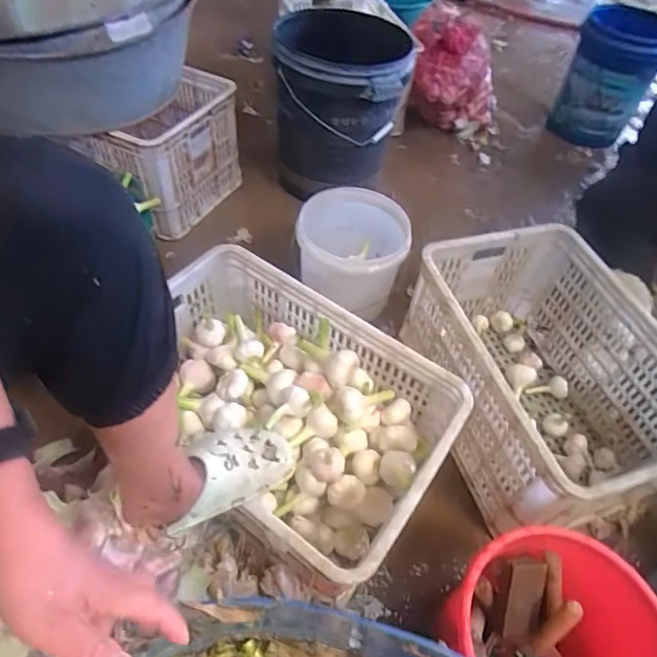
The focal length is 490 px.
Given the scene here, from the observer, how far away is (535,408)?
1084mm

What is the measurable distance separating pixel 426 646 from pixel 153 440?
1.050ft

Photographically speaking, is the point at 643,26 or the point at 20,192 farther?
the point at 643,26

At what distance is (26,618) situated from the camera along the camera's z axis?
25.9cm

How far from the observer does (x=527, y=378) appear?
41.85 inches

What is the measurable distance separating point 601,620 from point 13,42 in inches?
56.08

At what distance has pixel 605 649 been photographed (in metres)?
0.663

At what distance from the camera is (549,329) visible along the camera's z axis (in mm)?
1142

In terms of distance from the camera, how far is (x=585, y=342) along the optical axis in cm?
104.4

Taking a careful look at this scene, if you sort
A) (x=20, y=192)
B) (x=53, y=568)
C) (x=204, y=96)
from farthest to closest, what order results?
(x=204, y=96)
(x=20, y=192)
(x=53, y=568)

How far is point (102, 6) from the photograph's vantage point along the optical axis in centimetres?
95.2

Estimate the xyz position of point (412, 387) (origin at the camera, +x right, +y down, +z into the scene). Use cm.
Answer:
(14.4, 10.2, 83.5)

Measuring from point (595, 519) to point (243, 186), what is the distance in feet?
4.136

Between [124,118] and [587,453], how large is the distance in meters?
1.242

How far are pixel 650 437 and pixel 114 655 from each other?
0.999 meters

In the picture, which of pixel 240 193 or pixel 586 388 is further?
pixel 240 193

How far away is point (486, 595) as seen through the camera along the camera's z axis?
70.4cm

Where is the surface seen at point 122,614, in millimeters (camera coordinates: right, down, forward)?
(-129, 178, 299)

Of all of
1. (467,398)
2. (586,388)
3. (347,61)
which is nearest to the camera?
(467,398)

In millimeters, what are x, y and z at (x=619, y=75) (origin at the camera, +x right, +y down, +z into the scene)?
(913, -793, 1547)

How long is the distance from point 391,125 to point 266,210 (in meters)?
0.416

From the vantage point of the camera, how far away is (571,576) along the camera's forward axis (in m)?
0.688

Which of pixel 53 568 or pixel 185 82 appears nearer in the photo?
pixel 53 568
